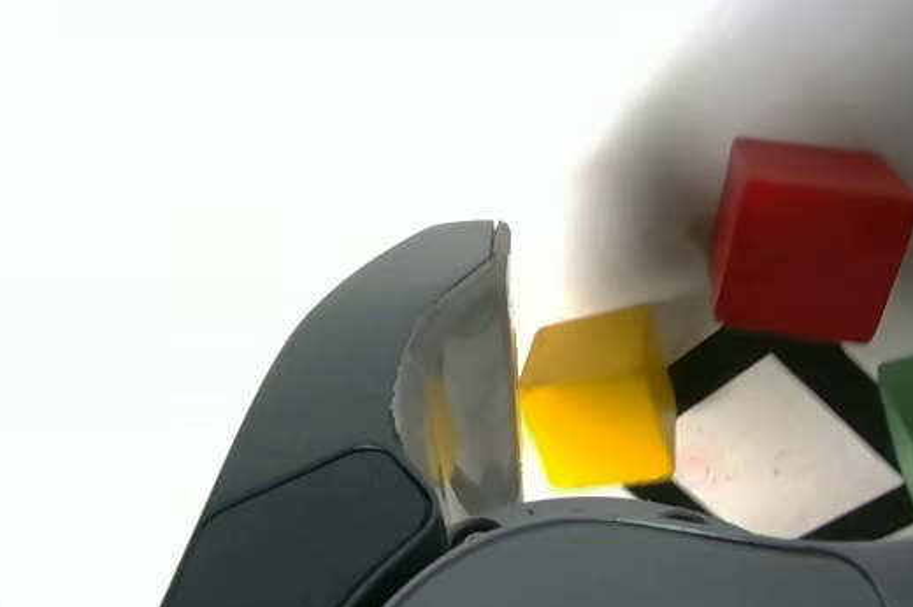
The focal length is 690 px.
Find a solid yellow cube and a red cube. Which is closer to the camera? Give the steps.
Solid yellow cube: at (596, 392), depth ~ 19.9 cm
Red cube: at (813, 228), depth ~ 16.4 cm
Compare the depths: 16.4 < 19.9
Answer: red cube
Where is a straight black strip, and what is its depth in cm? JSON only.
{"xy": [727, 353], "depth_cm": 23.0}
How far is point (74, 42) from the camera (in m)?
0.229
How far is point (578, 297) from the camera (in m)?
0.232
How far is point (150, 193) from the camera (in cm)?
25.1
